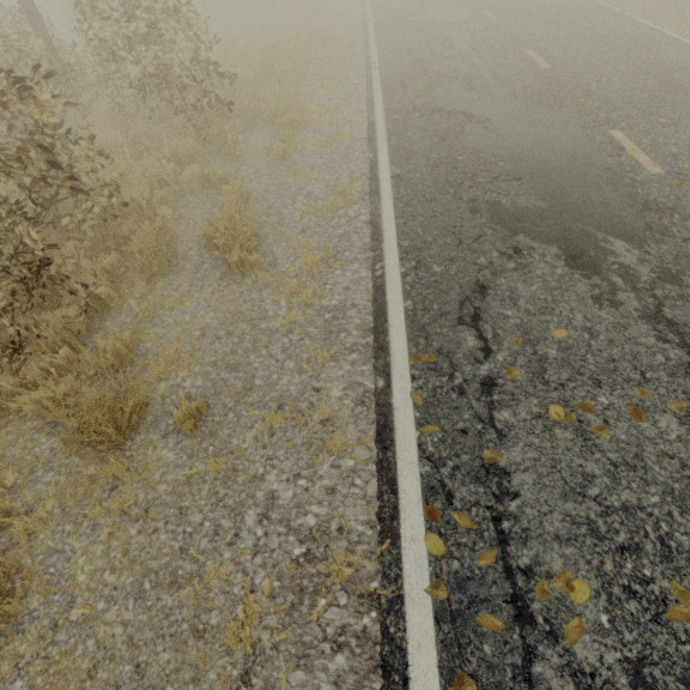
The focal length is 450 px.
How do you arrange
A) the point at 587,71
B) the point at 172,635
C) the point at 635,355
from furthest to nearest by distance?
the point at 587,71, the point at 635,355, the point at 172,635

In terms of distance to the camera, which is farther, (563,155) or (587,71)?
(587,71)

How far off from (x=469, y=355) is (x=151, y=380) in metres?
3.15

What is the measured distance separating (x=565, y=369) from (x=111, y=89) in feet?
30.9

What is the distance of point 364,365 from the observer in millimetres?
4510

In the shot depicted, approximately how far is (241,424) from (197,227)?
3.71 metres

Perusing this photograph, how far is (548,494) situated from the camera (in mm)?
3388

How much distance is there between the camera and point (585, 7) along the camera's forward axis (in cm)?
1339

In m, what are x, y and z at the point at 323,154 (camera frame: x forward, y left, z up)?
(8.03, 0.42, 3.53)

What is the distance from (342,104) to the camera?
9.71 m

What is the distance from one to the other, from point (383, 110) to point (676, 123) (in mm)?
4931

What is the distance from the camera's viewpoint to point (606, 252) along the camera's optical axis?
5128 mm

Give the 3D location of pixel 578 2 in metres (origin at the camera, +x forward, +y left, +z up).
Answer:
(14.02, -7.41, 10.97)

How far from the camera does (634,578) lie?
3.00 m

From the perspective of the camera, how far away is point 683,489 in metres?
3.34

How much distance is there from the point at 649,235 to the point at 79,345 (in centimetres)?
658

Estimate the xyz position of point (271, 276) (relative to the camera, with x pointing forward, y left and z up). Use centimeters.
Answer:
(564, 95, 88)

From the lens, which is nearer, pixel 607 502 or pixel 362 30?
pixel 607 502

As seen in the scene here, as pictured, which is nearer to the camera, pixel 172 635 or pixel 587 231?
pixel 172 635

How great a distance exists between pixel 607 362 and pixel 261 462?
3135 mm

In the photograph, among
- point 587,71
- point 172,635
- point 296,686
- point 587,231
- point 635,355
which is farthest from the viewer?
point 587,71

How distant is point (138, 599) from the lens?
324cm

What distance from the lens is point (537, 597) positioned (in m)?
2.96
